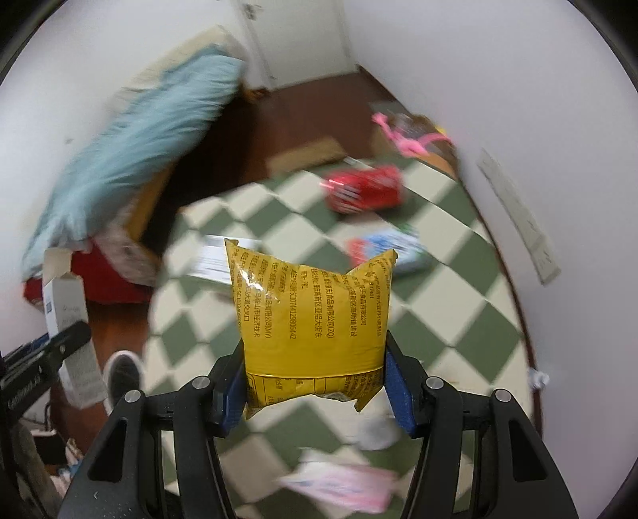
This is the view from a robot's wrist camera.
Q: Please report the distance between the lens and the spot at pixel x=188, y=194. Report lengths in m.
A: 1.281
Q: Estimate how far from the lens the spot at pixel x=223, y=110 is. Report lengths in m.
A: 1.955
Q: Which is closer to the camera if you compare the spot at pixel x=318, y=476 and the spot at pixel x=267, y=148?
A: spot at pixel x=318, y=476
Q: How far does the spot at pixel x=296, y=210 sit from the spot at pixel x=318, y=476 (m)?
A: 0.370
